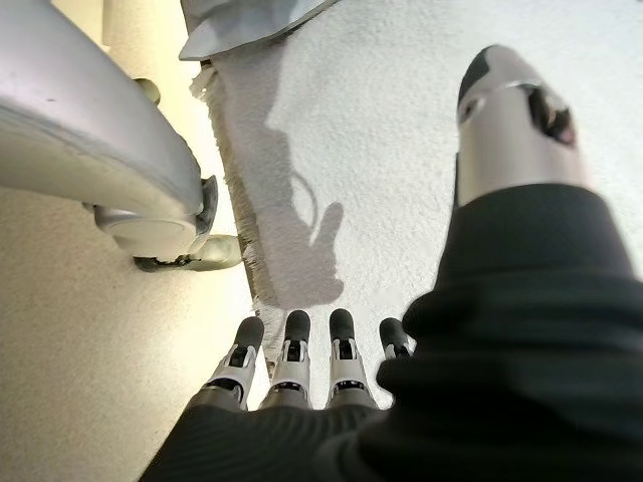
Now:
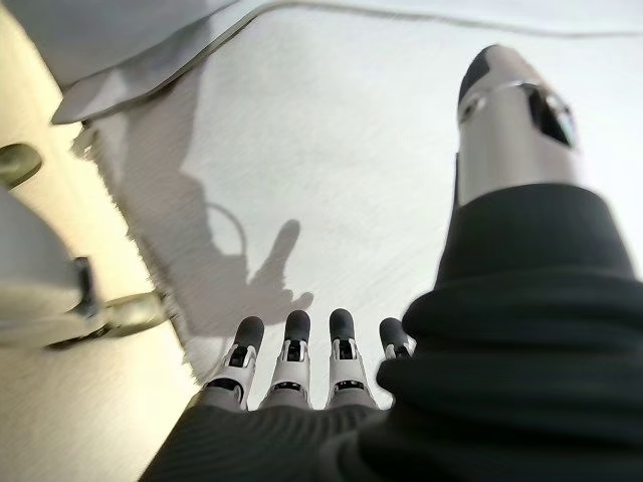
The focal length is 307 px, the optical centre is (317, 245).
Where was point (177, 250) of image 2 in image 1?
[267, 200]
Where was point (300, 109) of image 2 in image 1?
[429, 68]
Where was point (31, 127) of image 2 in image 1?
[156, 66]
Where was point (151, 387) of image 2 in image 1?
[213, 325]
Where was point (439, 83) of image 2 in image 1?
[608, 58]
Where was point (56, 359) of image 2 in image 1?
[143, 279]
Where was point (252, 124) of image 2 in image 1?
[371, 79]
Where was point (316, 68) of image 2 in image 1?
[459, 22]
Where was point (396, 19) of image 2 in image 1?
out of view
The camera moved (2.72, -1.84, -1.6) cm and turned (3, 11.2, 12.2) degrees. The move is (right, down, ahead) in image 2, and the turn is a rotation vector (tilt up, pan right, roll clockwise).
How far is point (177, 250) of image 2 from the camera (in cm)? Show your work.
Match in image 1: (267, 200)
Lens distortion: small
Without the rotation = (267, 200) rotated by (-3, -11.2, -12.2) degrees = (196, 233)
Disparity in x = 196 - 177 = 19 px
Pixels from centre = 196 - 317 = -121 px
Depth = (focal length · move right - pixels from centre · move ahead) / disparity = (307 · 2.72 - (-121) · (-1.6)) / 19 = (835.04 - 193.6) / 19 = 641.44 / 19 = 33.8 cm
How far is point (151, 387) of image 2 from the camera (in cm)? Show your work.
Match in image 1: (213, 325)
Lens distortion: small
Without the rotation = (213, 325) rotated by (-3, -11.2, -12.2) degrees = (162, 379)
Disparity in x = 162 - 151 = 11 px
Pixels from centre = 162 - 317 = -155 px
Depth = (focal length · move right - pixels from centre · move ahead) / disparity = (307 · 2.72 - (-155) · (-1.6)) / 11 = (835.04 - 248) / 11 = 587.04 / 11 = 53.4 cm
